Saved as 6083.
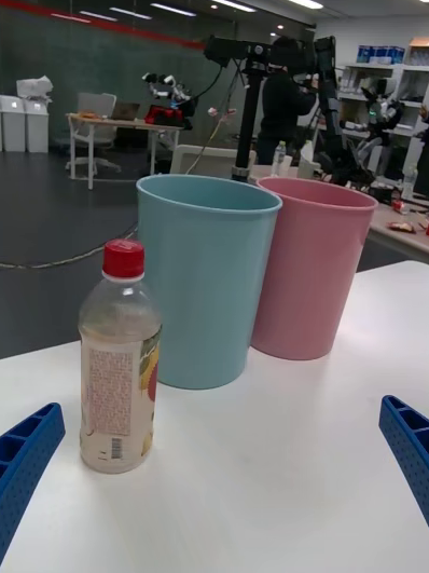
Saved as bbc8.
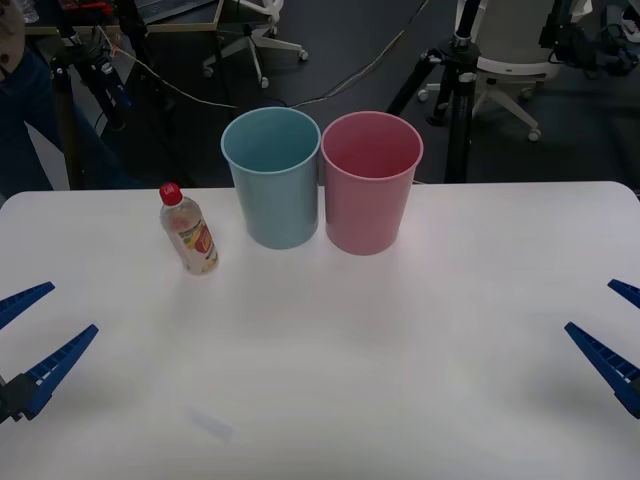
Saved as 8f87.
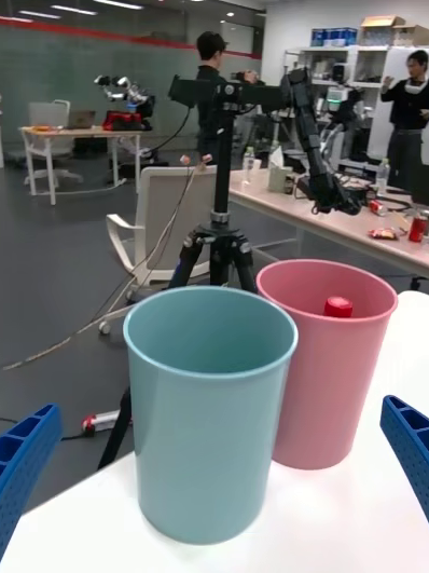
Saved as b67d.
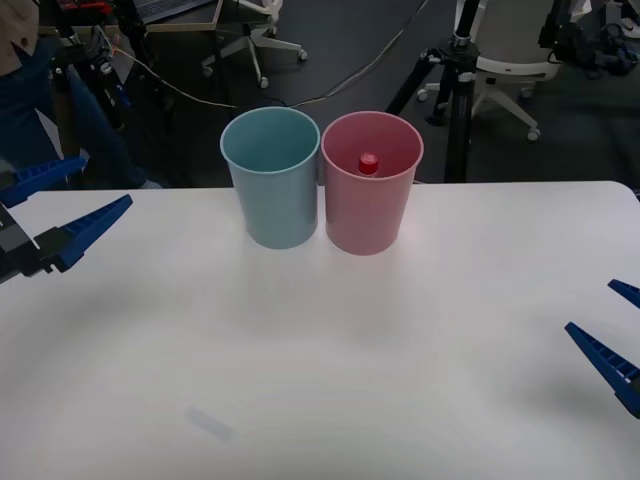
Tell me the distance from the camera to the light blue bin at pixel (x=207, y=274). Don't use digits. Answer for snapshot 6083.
Forty-four centimetres
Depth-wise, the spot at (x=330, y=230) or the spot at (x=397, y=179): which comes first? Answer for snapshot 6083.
The spot at (x=330, y=230)
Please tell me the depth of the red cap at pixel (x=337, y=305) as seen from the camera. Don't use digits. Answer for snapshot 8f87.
Forty-seven centimetres
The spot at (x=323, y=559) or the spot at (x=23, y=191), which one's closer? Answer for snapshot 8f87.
The spot at (x=323, y=559)
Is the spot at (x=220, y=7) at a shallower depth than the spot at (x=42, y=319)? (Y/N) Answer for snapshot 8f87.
N
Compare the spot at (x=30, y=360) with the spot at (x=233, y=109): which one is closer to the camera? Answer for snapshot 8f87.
The spot at (x=233, y=109)
